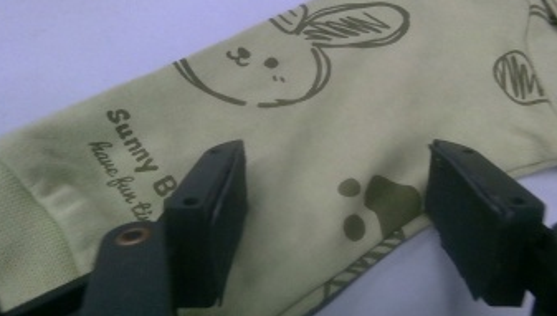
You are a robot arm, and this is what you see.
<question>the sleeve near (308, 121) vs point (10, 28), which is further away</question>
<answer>point (10, 28)</answer>
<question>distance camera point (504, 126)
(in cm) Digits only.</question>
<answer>11.6</answer>
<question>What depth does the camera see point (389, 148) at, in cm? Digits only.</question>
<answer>11.4</answer>
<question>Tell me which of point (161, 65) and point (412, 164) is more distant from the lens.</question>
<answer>point (161, 65)</answer>
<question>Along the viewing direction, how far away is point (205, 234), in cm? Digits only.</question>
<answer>6.5</answer>
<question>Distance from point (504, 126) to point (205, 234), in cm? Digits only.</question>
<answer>10.5</answer>
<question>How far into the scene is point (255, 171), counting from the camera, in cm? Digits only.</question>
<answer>10.8</answer>
